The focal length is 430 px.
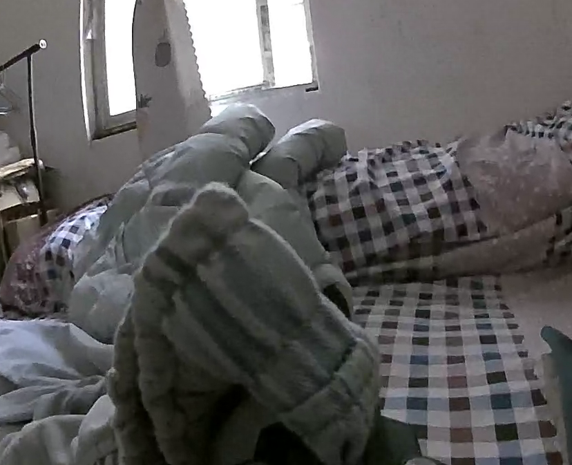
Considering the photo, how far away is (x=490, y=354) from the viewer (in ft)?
1.653

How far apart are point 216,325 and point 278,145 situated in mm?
838

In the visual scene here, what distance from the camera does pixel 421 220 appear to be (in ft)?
2.504

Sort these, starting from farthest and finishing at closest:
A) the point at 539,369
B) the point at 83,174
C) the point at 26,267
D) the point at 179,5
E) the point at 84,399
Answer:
1. the point at 83,174
2. the point at 179,5
3. the point at 26,267
4. the point at 539,369
5. the point at 84,399

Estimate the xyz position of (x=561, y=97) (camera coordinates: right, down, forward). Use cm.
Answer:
(81.4, -43.5, 104.8)

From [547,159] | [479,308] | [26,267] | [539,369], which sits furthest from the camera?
[26,267]

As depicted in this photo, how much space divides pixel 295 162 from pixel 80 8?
1373 mm

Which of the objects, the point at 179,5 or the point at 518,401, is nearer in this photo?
the point at 518,401

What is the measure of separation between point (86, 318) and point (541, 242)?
88.0 centimetres

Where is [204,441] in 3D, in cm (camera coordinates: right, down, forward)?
(-2.1, 5.1, 9.5)

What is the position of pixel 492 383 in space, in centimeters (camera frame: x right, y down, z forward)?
(24.5, 17.8, 44.2)

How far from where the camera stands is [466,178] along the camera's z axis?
0.782m

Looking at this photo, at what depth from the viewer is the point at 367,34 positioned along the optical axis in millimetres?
1208

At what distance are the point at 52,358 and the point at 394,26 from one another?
4.023ft

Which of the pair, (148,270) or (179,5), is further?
(179,5)

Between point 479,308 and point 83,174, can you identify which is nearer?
point 479,308

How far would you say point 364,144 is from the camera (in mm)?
1290

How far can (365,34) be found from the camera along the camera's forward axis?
121.1 centimetres

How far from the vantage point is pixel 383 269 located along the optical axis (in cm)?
80.1

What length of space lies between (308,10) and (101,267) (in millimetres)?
1007

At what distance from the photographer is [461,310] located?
0.652 meters

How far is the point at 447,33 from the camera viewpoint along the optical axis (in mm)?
1124

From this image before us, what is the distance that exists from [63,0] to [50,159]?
2.360 ft
